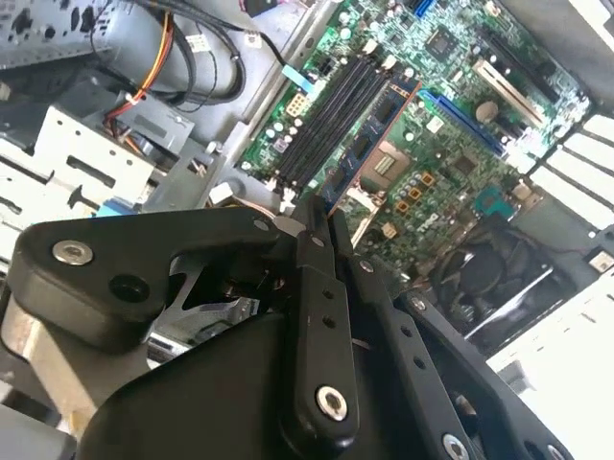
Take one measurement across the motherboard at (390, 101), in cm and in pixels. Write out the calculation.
Physical span ≈ 24.8 cm
Opposite edges: (314, 49), (527, 196)
Span in the image = √((527 − 314)² + (196 − 49)²) = 259 px
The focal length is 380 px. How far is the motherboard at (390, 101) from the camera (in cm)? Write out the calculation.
Depth = focal length × physical span / span in the image = 380 × 24.8 / 259 = 36.4 cm
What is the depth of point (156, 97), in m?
0.300
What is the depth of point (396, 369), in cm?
7.7
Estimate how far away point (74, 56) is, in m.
0.268
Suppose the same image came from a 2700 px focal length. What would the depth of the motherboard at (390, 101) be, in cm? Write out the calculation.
Depth = focal length × physical span / span in the image = 2700 × 24.8 / 259 = 258.5 cm
